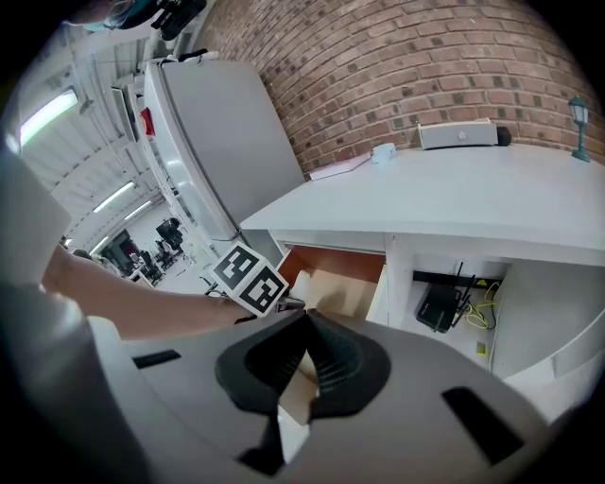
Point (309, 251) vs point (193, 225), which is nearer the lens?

Point (309, 251)

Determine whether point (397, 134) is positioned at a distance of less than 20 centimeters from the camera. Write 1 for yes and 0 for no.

0

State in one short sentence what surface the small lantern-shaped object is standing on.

It is standing on the white worktop.

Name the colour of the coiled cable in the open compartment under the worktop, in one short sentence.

The coiled cable is yellow.

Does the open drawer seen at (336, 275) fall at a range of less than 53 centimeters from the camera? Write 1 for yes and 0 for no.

1

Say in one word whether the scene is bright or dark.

Bright

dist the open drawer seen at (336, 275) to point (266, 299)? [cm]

26.8 centimeters

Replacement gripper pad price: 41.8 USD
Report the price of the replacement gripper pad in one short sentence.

The replacement gripper pad costs 41.8 USD.

